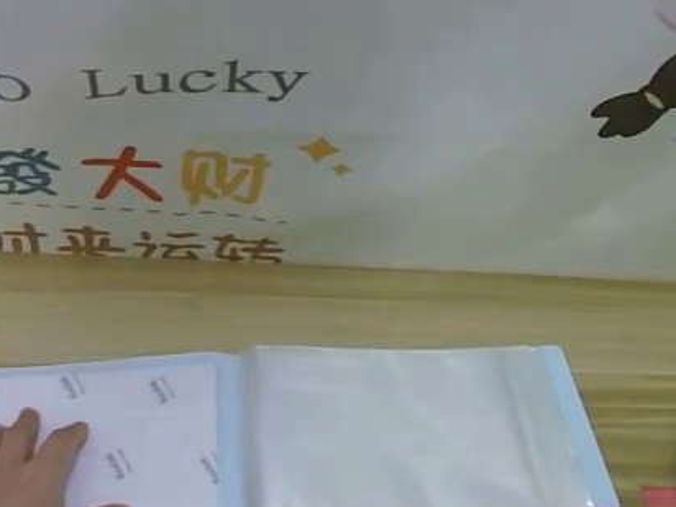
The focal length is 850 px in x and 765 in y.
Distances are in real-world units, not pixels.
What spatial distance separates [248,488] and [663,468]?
290mm

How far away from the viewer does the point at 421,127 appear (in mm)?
553

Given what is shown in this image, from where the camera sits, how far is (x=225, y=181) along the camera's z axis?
604 mm

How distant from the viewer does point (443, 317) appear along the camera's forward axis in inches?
26.26

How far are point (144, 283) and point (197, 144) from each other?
6.25 inches

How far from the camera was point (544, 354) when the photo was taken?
2.150 ft

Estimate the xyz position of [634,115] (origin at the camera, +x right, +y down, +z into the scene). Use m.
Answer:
(0.189, -0.098, 0.537)

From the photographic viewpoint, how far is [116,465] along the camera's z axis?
0.56 meters

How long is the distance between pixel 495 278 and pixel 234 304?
8.71 inches

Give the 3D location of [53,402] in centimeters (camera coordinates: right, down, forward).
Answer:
(-19.7, 11.4, 59.1)

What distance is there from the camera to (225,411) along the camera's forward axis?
585 millimetres

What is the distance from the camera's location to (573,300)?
70.5cm

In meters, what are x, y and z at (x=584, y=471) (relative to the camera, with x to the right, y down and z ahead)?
(0.169, 0.166, 0.590)

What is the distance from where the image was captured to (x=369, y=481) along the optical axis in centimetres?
55.9

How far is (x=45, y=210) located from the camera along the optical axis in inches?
24.86
